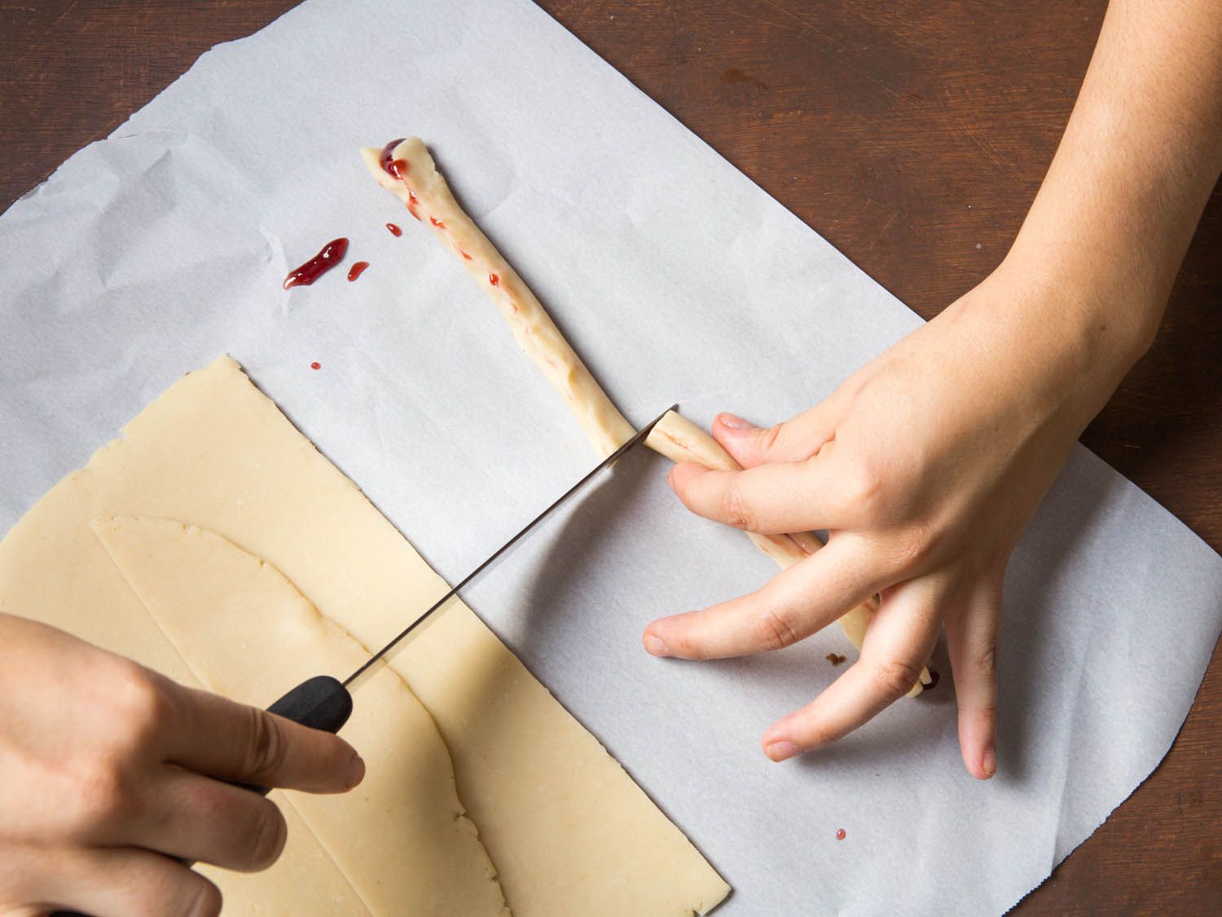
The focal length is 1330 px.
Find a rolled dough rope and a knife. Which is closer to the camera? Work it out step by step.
Rolled dough rope: pixel (556, 352), depth ≈ 49.4 cm
Knife: pixel (339, 697), depth ≈ 38.7 cm
Compare the depths: 38.7 < 49.4
Closer: knife
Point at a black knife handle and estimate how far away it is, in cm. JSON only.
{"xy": [313, 709], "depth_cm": 38.2}
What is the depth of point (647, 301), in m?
0.511
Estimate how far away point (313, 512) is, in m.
0.486
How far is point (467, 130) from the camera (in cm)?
53.8
